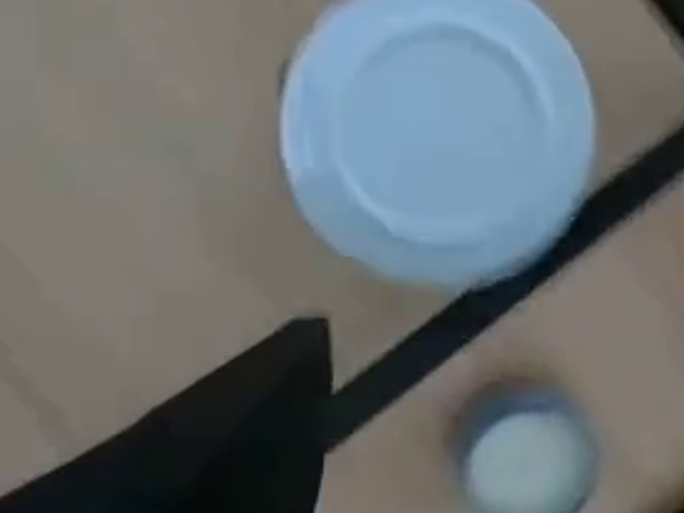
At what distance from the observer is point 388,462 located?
39.6 centimetres

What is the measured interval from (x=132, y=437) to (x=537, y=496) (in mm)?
321

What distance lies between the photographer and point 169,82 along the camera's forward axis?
1.218 feet

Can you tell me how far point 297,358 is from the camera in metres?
0.09

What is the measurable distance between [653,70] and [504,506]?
0.699 feet

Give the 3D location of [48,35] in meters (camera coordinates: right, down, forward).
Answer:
(-0.130, -0.099, 0.370)

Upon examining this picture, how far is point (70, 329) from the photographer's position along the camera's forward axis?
393 mm

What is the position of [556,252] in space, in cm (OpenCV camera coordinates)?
(10.3, -0.2, 37.2)

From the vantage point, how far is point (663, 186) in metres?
0.36

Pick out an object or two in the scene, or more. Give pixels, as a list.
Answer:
- white-lidded jar (440, 127)

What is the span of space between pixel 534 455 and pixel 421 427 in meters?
0.06

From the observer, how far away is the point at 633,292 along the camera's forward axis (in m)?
0.38

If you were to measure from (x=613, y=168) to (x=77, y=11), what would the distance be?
25.5cm

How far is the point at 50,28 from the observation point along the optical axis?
1.212 ft

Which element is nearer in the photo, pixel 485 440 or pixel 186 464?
pixel 186 464

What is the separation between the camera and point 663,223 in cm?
37.1

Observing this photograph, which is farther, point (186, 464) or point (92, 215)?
point (92, 215)

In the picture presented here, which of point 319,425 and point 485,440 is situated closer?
point 319,425
